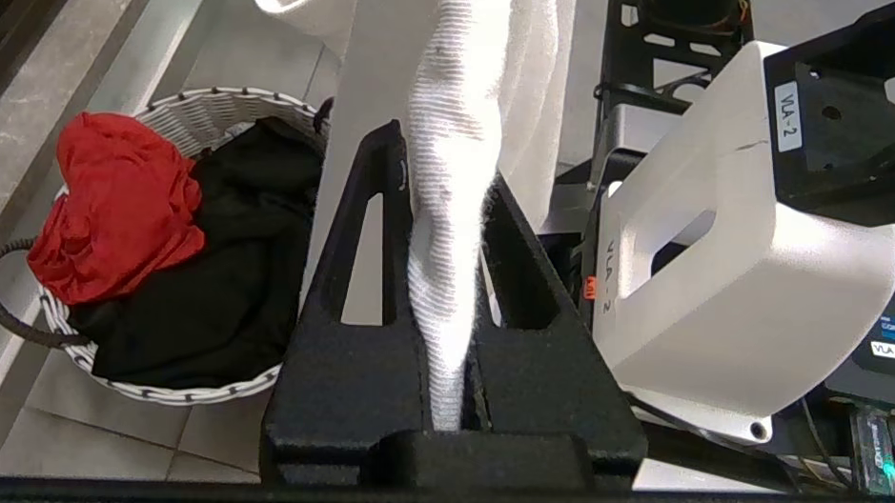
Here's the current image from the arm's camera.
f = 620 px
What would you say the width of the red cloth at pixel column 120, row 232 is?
About 16.1 centimeters.
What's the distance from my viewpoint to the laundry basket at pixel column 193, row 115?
About 72.5 centimeters from the camera.
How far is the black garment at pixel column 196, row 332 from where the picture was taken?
60.8 centimeters from the camera.
